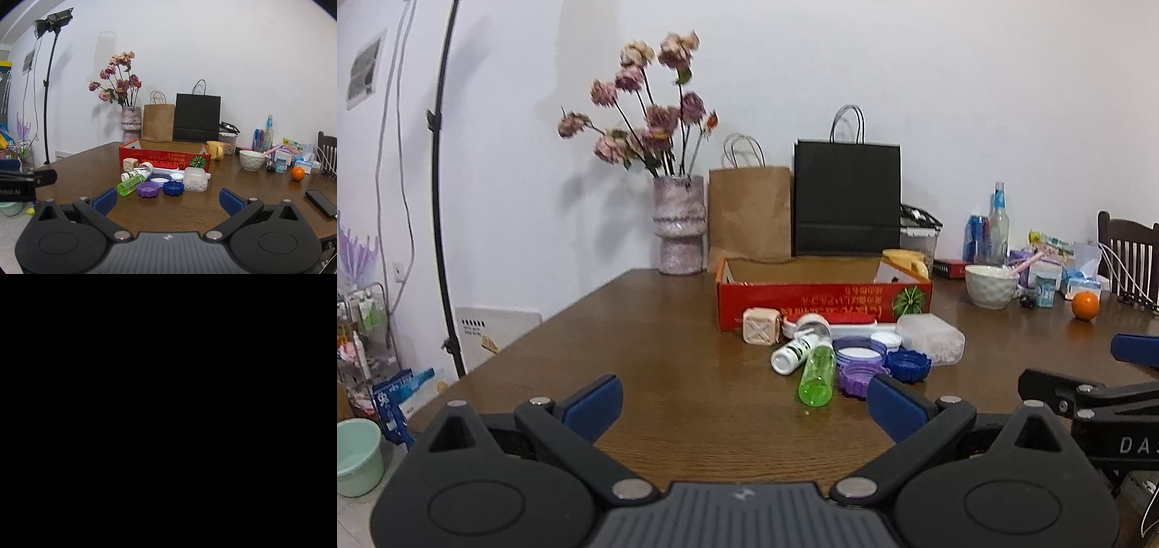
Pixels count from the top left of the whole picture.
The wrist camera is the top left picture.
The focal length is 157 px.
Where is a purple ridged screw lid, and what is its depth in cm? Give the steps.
Pixel: (148, 190)
Endpoints: (136, 190), (159, 190)
Apparent span = 159 - 136 = 23 px
True span: about 5.4 cm
Depth = focal length * true span / apparent span = 157 * 5.4 / 23 = 36.9 cm
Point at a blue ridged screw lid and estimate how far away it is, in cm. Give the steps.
Pixel: (173, 188)
Endpoints: (162, 188), (183, 188)
Apparent span = 183 - 162 = 21 px
True span: about 5.1 cm
Depth = focal length * true span / apparent span = 157 * 5.1 / 21 = 38.1 cm
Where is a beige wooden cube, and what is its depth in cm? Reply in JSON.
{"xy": [130, 165], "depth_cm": 49.9}
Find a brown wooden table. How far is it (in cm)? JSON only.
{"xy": [190, 213], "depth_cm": 30.8}
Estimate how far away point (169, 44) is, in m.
0.868
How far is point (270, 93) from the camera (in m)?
0.800
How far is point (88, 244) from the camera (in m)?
0.045
